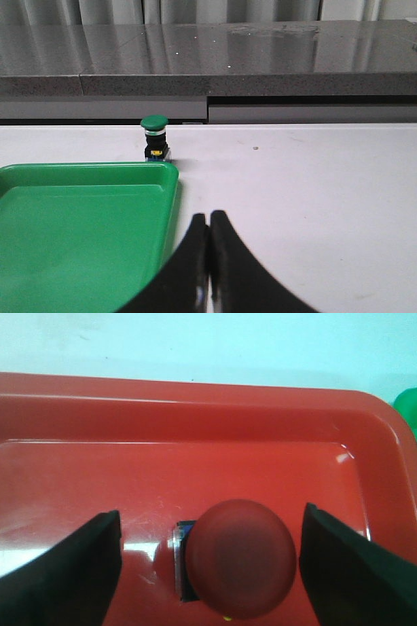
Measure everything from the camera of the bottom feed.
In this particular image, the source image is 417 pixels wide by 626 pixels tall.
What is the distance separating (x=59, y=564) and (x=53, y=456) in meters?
0.119

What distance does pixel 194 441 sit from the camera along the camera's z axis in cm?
20.0

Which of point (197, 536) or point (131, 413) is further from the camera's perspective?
point (131, 413)

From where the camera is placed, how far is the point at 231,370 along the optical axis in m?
0.226

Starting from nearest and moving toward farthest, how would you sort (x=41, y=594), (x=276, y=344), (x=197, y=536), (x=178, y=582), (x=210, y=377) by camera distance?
(x=41, y=594)
(x=197, y=536)
(x=178, y=582)
(x=210, y=377)
(x=276, y=344)

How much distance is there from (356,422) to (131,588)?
16.0 cm

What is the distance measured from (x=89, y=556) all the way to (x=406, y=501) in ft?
0.584

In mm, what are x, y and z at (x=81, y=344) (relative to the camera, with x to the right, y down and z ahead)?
(-78, -77, 205)

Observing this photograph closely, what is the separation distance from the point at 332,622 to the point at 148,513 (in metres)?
0.114

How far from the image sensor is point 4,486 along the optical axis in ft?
0.565

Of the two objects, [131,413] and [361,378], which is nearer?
[131,413]

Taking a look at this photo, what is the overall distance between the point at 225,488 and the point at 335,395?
3.36 inches

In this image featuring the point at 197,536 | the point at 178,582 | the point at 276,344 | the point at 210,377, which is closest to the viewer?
the point at 197,536

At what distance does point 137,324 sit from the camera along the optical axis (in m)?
0.218

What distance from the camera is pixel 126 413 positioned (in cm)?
17.4

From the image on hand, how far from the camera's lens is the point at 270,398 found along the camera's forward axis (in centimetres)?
18.7

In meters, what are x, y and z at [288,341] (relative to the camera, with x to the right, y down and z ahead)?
(0.060, -0.096, 0.245)

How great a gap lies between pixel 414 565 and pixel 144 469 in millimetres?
143

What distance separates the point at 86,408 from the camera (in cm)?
16.8

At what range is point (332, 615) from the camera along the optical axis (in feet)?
0.313

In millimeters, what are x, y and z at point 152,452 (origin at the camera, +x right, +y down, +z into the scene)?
(-33, -10, 194)

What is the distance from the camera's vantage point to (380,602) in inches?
2.90

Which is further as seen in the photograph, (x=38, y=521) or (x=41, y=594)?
(x=38, y=521)
